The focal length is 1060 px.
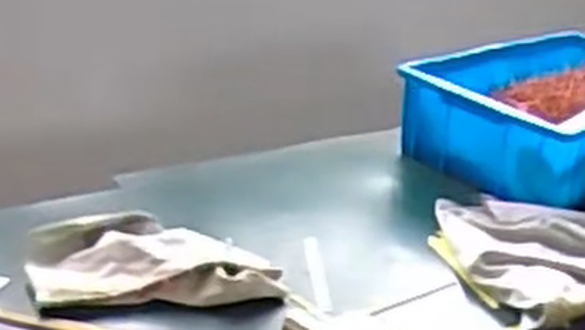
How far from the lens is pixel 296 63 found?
1.339 metres

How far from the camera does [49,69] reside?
1.256 m

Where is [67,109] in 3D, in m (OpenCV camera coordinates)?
(-0.266, -0.066, 1.275)

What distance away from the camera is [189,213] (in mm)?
884

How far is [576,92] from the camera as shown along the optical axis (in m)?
1.014

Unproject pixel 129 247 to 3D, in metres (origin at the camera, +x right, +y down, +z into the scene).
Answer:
(-0.114, 0.058, 0.750)

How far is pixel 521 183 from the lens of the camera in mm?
881

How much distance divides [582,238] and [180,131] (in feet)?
2.033

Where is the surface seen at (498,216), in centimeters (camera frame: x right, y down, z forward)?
(17.0, 4.2, 86.4)

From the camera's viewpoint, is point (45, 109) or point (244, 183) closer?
point (244, 183)

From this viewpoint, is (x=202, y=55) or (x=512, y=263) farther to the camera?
(x=202, y=55)

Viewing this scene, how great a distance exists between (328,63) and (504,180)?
49.8 cm

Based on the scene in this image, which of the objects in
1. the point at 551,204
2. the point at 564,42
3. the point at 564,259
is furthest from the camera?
the point at 564,42

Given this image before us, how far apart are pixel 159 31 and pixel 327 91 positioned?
0.221 m

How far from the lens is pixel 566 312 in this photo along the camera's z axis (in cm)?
71.1

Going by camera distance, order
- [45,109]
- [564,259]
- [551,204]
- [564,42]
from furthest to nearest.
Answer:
[45,109], [564,42], [551,204], [564,259]

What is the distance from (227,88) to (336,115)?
0.470ft

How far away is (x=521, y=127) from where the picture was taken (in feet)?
2.869

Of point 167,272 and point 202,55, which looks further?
point 202,55

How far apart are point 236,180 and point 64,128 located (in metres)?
0.431

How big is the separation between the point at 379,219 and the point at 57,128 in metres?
0.550

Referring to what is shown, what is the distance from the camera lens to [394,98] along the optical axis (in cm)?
135.8

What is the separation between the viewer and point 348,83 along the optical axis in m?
1.356
